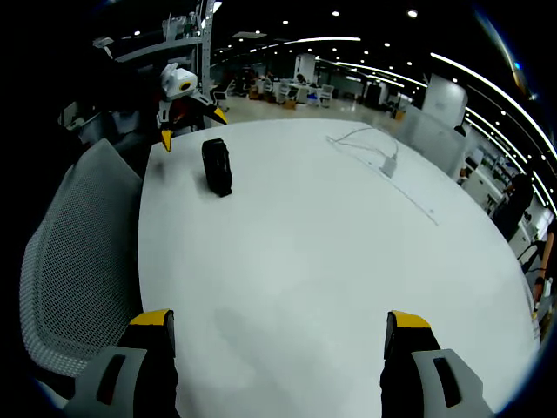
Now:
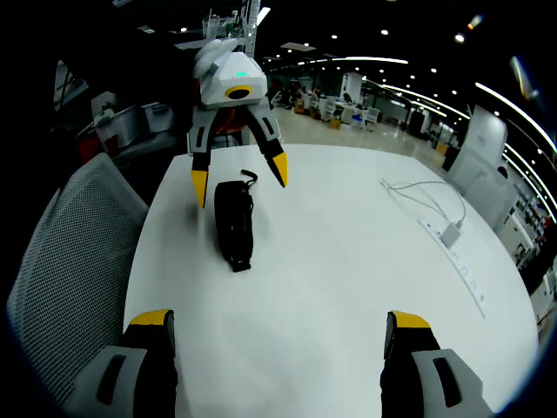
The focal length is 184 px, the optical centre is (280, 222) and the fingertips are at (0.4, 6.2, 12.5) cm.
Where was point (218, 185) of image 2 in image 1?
[203, 144]
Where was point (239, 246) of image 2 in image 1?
[222, 181]
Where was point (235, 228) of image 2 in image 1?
[219, 164]
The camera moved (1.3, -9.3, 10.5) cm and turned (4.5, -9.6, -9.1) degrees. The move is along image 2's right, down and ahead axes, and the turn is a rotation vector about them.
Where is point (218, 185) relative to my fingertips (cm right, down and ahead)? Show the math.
Same point in image 1: (203, 144)
Lens distortion: too large to triangulate
Estimated depth: about 24.1 cm
Right of the camera: about -8.5 cm
Down from the camera: about -5.0 cm
From the fingertips = (right, down, depth) - fingertips = (-8.5, -5.0, 24.1) - (0.4, 6.2, 12.5) = (-8.9, -11.2, 11.6) cm
Between the fingers? no
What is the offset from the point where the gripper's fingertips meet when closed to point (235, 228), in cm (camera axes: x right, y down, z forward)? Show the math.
Same point in image 1: (219, 164)
Lens distortion: too large to triangulate
Estimated depth: about 21.7 cm
Right of the camera: about -5.5 cm
Down from the camera: about 0.8 cm
From the fingertips = (right, down, depth) - fingertips = (-5.5, 0.8, 21.7) - (0.4, 6.2, 12.5) = (-5.9, -5.4, 9.2) cm
Between the fingers? no
